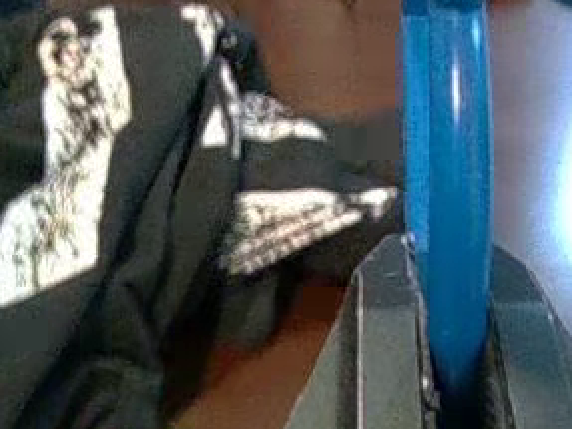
the depth at the surface at 477,324? Use cm. 7.9 centimetres
Checking: how far is the surface at 66,140 from my camera right now? Use cm. 30.3 centimetres
Which of the surface at 435,190 and the surface at 10,278 is at the greater distance from the camera? the surface at 10,278
Determine whether the surface at 92,40 is located at a distance greater than 20 centimetres from the camera. Yes or no? yes
What distance is there between the surface at 477,324 and the surface at 435,190? Use cm. 1.4 centimetres
If I'm looking through this camera, how far away is the surface at 180,378? Use cm. 31.9 centimetres
